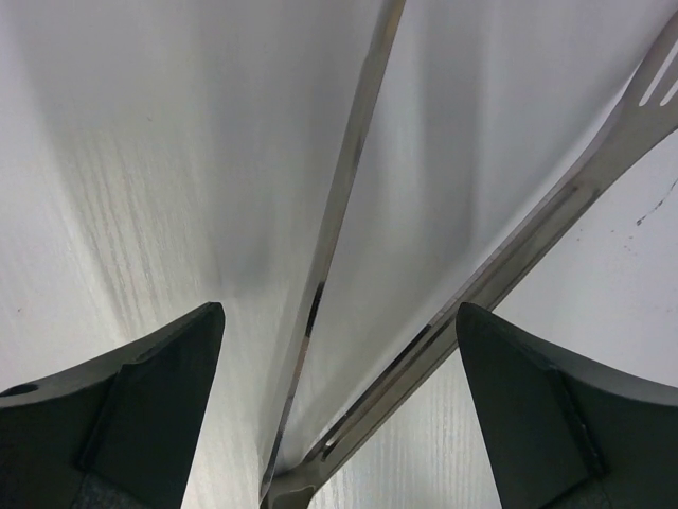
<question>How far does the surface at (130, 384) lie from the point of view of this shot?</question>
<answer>approx. 86 millimeters</answer>
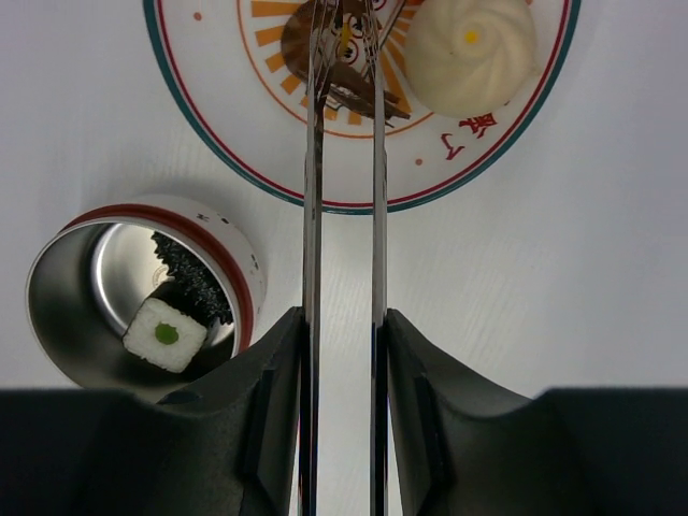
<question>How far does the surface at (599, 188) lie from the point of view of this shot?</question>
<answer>approx. 238 millimeters</answer>
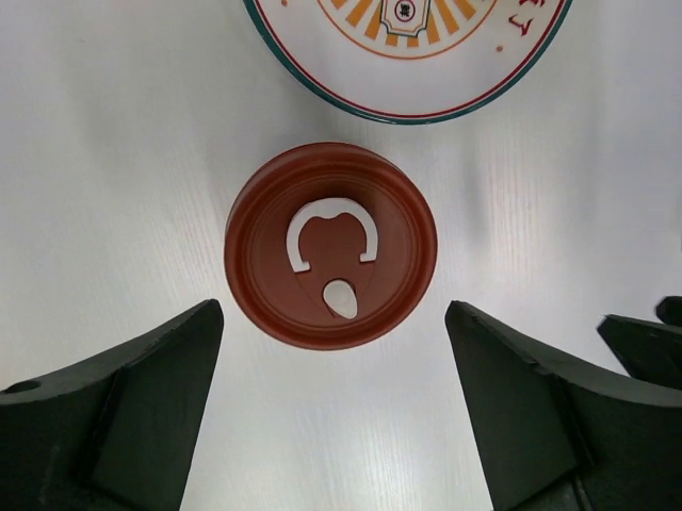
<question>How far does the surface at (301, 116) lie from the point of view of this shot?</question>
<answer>approx. 260 millimeters</answer>
